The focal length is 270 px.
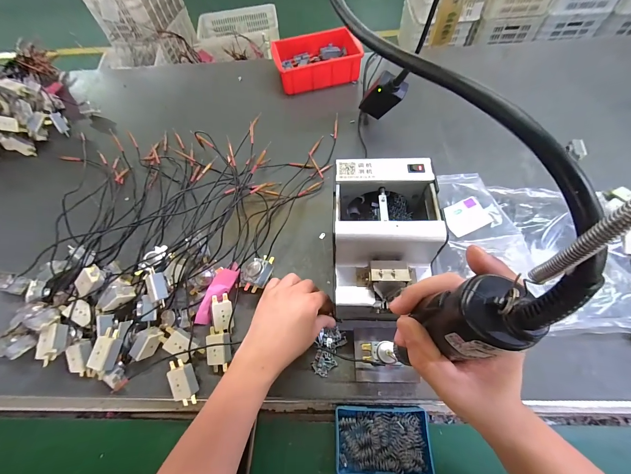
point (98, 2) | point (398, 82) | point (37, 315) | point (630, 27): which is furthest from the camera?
point (98, 2)

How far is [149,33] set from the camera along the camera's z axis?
1.638 metres

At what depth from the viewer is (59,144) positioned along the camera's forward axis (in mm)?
630

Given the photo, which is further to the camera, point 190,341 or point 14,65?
point 14,65

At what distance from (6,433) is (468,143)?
0.867m

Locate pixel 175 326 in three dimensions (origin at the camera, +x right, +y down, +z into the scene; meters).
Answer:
(-0.198, 0.126, 0.382)

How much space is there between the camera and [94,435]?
373 millimetres

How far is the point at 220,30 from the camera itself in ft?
6.165

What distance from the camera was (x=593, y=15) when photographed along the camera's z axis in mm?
1379

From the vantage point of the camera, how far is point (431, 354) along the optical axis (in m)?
0.173

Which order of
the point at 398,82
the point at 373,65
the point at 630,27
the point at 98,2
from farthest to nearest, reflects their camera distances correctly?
the point at 98,2 → the point at 630,27 → the point at 373,65 → the point at 398,82

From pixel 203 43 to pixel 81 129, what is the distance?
134.6cm

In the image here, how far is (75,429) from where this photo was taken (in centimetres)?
37.2

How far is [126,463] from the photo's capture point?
36.5 cm

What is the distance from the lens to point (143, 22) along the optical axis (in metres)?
1.587

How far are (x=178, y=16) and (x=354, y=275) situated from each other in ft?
7.672

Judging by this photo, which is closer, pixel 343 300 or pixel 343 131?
pixel 343 300

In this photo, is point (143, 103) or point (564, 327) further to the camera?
point (143, 103)

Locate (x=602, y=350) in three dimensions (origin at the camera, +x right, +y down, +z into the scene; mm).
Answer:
(376, 149, 354)

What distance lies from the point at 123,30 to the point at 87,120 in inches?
60.88

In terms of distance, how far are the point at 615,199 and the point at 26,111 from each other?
3.641 ft

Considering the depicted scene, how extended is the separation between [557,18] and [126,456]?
2.381 metres

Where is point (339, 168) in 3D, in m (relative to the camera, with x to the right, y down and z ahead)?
(0.031, -0.089, 0.352)
